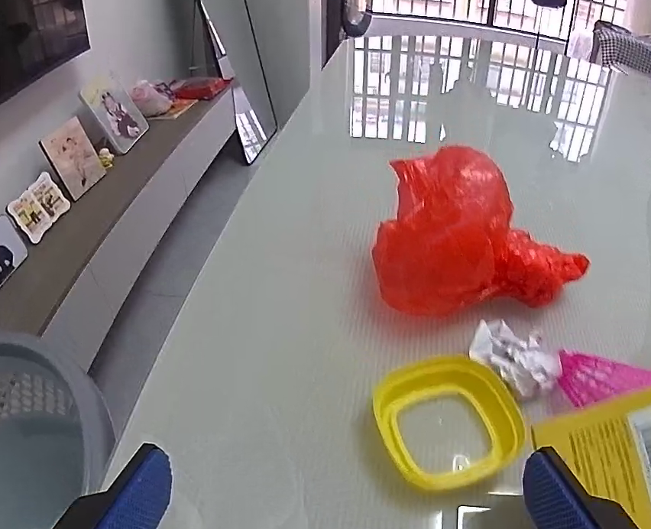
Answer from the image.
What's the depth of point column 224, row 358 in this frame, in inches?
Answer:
approx. 10.7in
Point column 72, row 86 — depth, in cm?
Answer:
approx. 116.5cm
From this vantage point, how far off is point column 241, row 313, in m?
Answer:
approx. 0.299m
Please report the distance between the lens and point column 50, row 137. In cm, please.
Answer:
approx. 103.2cm
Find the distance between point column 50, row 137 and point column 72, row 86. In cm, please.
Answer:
approx. 23.9cm
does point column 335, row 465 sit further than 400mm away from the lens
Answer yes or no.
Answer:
no
